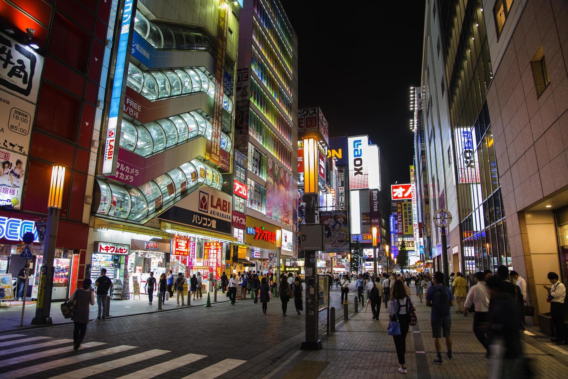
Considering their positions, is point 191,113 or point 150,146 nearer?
point 150,146

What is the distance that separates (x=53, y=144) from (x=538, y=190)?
20.8 metres

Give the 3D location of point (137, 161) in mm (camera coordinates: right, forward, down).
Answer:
(-9397, 24141, -1825)

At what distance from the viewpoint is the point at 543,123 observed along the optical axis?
1088 centimetres

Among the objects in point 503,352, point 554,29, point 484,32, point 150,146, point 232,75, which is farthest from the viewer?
point 232,75

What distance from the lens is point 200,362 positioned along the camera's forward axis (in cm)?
809

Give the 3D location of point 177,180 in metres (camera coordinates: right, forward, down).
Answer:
(-8.17, 28.94, -0.73)

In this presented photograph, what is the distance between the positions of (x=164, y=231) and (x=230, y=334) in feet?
52.4

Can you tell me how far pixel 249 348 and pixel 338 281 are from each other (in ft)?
154

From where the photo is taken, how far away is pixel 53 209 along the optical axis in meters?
14.0

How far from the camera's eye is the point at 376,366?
7.71 meters

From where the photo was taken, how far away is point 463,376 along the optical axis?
6871 mm

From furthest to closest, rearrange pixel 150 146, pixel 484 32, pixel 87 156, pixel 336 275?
pixel 336 275 > pixel 150 146 > pixel 87 156 > pixel 484 32

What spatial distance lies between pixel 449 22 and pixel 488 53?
475 inches

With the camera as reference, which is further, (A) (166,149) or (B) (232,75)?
(B) (232,75)

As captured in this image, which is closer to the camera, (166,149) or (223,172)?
(166,149)

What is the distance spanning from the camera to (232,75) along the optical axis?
38.7 metres

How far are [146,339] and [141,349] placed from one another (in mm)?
1442

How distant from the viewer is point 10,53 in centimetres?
1683

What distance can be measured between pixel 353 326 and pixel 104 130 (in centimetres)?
1728

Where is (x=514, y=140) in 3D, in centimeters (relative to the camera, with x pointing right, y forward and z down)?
(827, 1351, -174)

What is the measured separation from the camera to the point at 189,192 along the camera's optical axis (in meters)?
30.2

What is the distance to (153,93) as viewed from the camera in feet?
87.5
